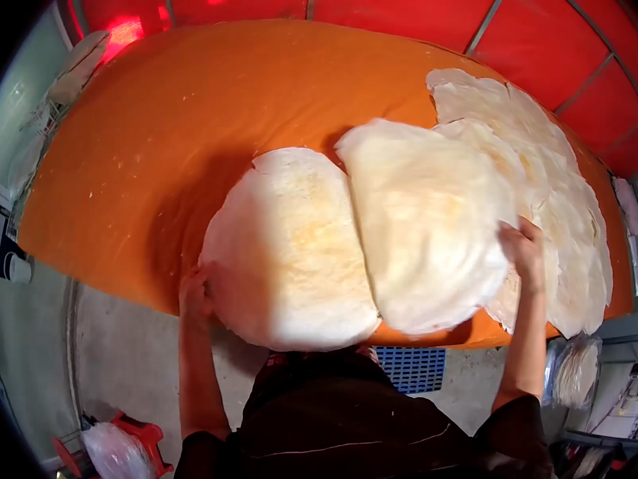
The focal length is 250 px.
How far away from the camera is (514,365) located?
0.829ft

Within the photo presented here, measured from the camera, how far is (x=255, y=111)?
1.858 feet

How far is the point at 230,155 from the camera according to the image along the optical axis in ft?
1.682

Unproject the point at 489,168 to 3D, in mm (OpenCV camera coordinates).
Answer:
(300, -128, 345)

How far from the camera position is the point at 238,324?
1.290ft

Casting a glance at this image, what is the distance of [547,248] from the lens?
526mm

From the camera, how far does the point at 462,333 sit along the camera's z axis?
1.484 ft

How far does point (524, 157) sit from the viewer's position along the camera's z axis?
0.611 metres

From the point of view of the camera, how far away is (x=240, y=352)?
3.550 ft

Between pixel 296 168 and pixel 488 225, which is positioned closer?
pixel 488 225

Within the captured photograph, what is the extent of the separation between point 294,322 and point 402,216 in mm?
260

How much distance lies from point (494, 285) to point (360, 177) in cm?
30.4

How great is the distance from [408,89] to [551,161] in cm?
74.2

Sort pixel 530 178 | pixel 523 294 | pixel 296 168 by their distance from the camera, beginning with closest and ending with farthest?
pixel 523 294 < pixel 296 168 < pixel 530 178

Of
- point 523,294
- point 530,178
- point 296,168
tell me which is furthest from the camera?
point 530,178

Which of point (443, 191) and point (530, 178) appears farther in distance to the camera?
point (530, 178)

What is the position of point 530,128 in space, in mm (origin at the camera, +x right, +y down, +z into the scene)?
(930, -508, 697)

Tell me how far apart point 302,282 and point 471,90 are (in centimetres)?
93.0

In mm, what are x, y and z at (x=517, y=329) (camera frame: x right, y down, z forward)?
(320, 149, 280)

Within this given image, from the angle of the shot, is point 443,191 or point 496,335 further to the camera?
point 496,335

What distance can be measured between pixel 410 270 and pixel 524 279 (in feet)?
0.659

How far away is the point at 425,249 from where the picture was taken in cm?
37.1

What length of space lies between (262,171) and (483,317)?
56.7 centimetres
